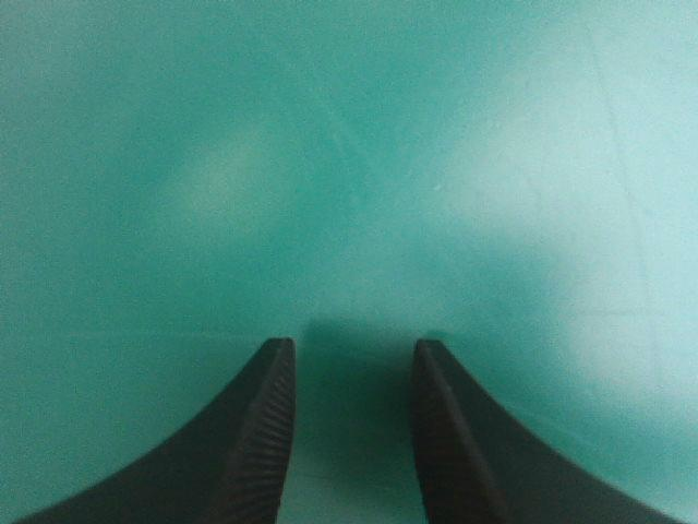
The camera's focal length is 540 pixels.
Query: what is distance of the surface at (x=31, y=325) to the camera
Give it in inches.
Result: The depth is 5.7 inches.
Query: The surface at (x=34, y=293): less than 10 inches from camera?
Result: Yes
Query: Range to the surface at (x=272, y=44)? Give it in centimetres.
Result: 12.8 centimetres or so.
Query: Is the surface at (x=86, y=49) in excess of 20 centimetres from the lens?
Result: No
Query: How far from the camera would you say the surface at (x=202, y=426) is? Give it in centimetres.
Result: Maybe 8.2 centimetres.
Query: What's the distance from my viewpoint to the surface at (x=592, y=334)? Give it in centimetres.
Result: About 10.8 centimetres from the camera.
